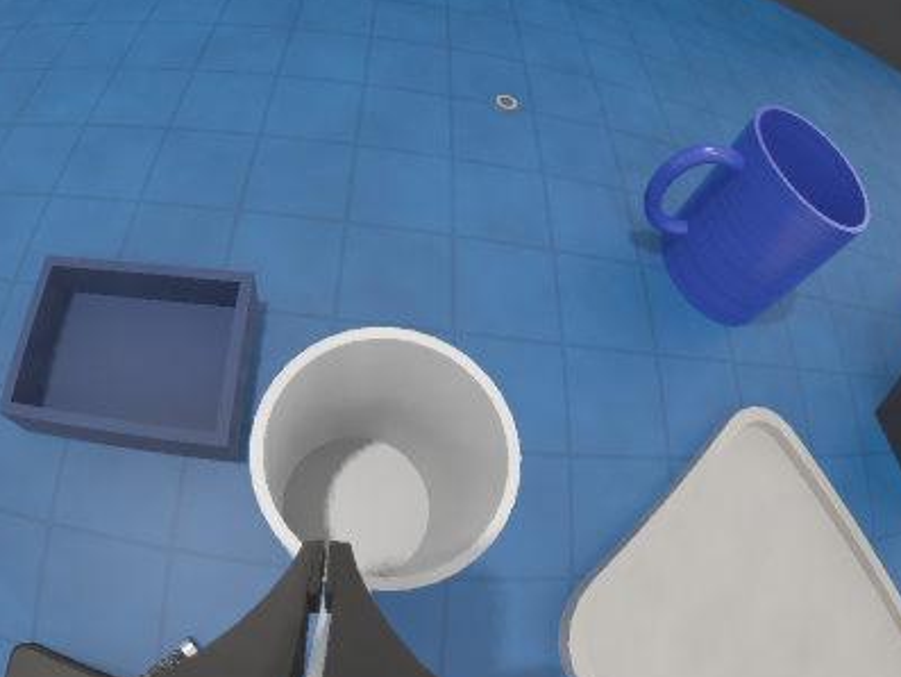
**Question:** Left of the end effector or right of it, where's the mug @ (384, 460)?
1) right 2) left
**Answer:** 1

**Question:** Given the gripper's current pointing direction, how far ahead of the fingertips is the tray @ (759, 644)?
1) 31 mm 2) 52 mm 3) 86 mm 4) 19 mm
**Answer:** 2

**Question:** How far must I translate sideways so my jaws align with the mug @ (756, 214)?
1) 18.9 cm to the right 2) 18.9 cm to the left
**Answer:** 1

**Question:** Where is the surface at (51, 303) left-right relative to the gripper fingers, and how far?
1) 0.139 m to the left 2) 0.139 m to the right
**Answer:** 1

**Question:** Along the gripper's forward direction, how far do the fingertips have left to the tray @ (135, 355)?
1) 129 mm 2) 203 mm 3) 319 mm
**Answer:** 1

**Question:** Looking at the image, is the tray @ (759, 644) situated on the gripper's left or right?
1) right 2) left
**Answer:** 1

